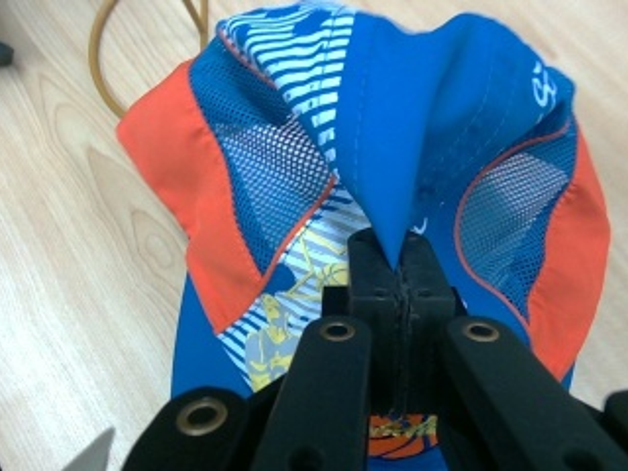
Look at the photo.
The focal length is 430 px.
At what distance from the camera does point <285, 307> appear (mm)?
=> 127
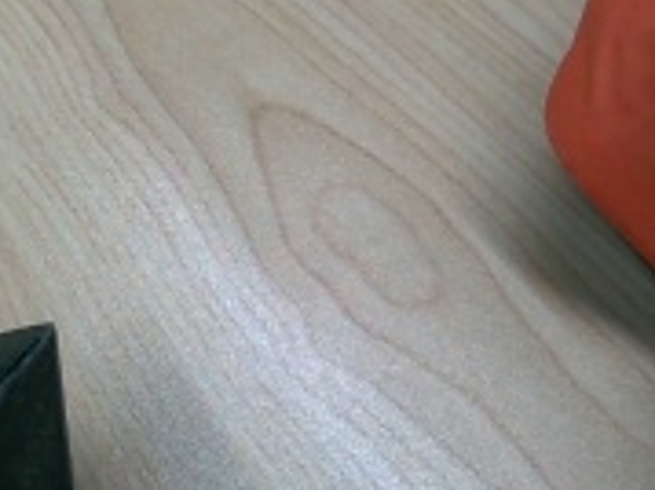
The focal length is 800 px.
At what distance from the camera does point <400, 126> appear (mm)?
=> 130
